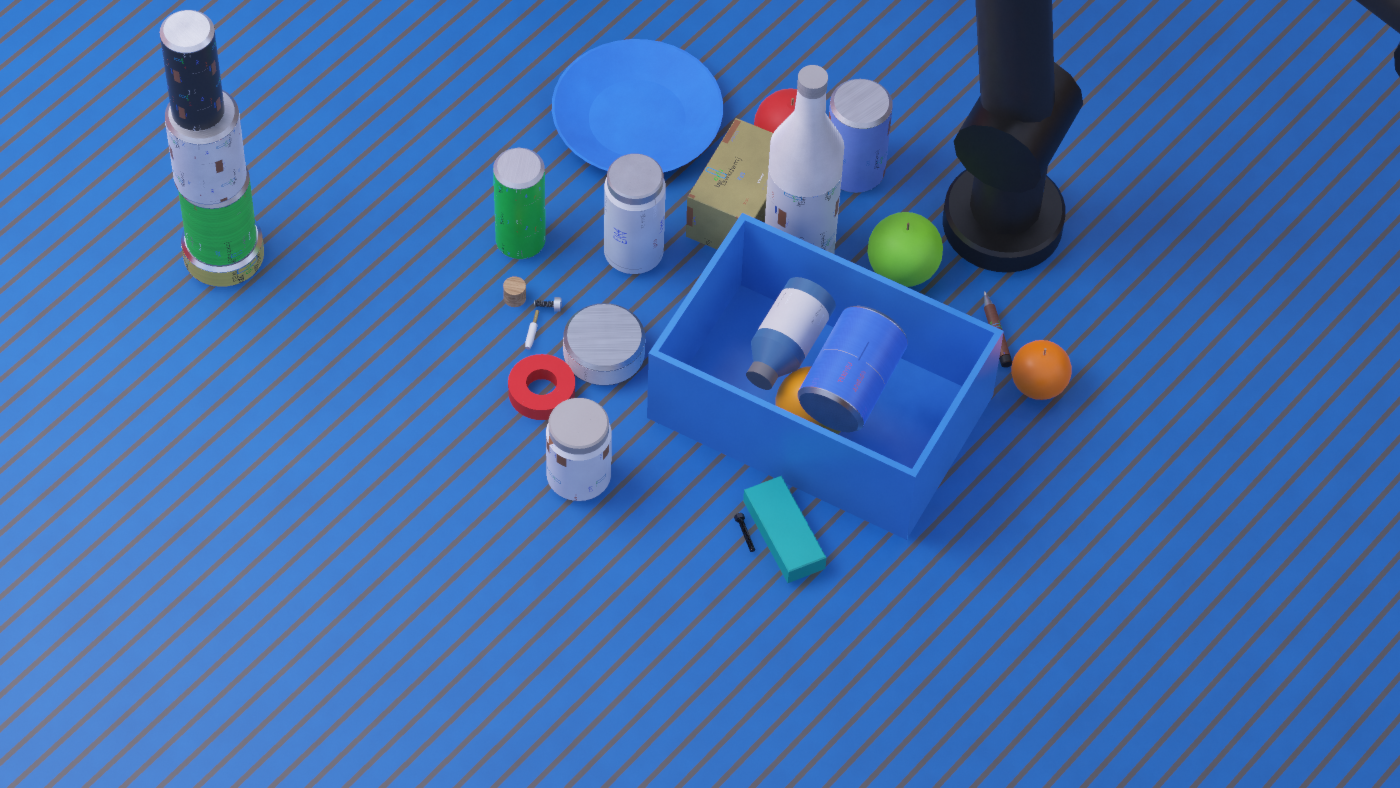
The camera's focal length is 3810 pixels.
The estimated depth of the jar seen at <634, 214> from the camera is 12.9 feet.
The can seen at <192, 70> lies at roughly 12.2 feet from the camera.
The depth of the marker seen at <997, 324> is 13.1 feet.
The vector from the point at <760, 453> to the can seen at <192, 70> has a length of 2.3 feet.
Along the camera's viewing axis, the point at <698, 147> is 13.5 feet out.
